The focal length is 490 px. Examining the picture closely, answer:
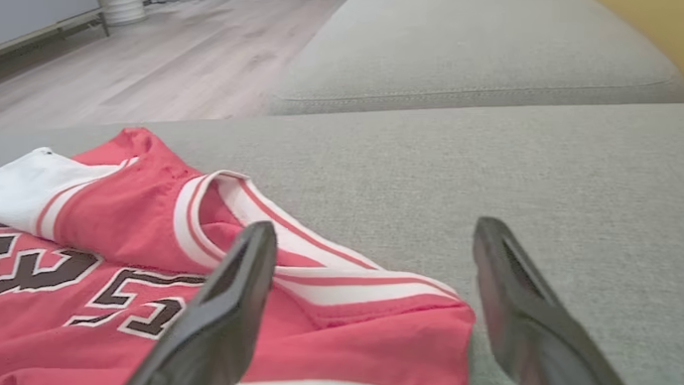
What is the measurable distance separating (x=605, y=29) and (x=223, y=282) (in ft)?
2.457

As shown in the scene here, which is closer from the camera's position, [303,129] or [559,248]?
[559,248]

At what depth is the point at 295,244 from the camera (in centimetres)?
24.7

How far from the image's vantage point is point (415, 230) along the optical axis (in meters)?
0.268

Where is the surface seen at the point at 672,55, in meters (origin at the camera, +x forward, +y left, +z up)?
(0.660, -0.466, 0.194)

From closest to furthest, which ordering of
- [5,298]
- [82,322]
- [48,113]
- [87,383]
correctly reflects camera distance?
[87,383] < [82,322] < [5,298] < [48,113]

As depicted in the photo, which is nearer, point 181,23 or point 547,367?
point 547,367

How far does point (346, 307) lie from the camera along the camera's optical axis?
0.676ft

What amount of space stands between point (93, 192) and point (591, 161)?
0.309m

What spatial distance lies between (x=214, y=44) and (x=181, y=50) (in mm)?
163

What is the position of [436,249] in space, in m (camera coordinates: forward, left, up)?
(0.253, -0.049, -0.030)

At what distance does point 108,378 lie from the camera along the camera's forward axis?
199 mm

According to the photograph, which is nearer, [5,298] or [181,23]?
[5,298]

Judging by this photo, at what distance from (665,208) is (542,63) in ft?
1.251

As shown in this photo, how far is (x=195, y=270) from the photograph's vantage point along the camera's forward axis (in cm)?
25.2

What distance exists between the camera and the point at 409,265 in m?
0.244

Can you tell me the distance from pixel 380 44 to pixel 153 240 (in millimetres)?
527

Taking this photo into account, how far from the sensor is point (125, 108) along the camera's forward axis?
174.8 centimetres

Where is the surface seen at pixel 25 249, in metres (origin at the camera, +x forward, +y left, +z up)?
(0.280, 0.177, -0.032)

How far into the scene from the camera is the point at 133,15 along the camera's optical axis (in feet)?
10.672

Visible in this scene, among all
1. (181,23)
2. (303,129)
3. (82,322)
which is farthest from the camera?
(181,23)

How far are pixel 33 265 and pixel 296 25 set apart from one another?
2543mm

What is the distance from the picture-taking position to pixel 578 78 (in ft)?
1.864
